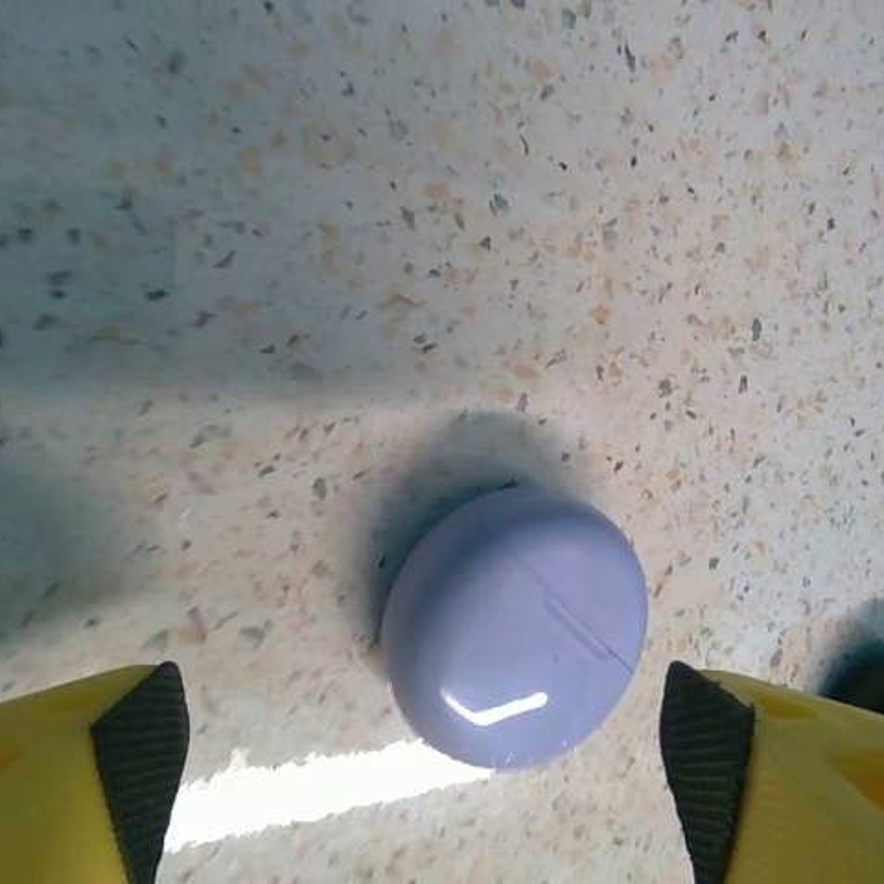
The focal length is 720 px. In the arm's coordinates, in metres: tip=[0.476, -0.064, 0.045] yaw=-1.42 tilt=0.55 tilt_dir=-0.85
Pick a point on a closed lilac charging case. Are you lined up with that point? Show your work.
Closed lilac charging case: pixel (514, 608)
Going straight down, the gripper lands at: (336, 610)
Gap right in the picture ≈ 0.023 m
Gap up in the picture ≈ 0.004 m
Picture right, in the arm's axes = (cos(yaw), sin(yaw)) = (cos(-1.42), sin(-1.42)) = (0.150, -0.989)
Picture up, in the arm's axes = (-sin(yaw), cos(yaw)) = (0.989, 0.150)
Move = gap right · picture right + gap up · picture up = 0.023 · (0.150, -0.989) + 0.004 · (0.989, 0.150) = (0.007, -0.022) m
Target = tip + move = (0.476, -0.064) + (0.007, -0.022) = (0.483, -0.086) m
Length of the move = √(0.007² + (-0.022)²) = 0.023 m
Lined up (within 0.02 m)? 0.023 ≥ 0.02, so no
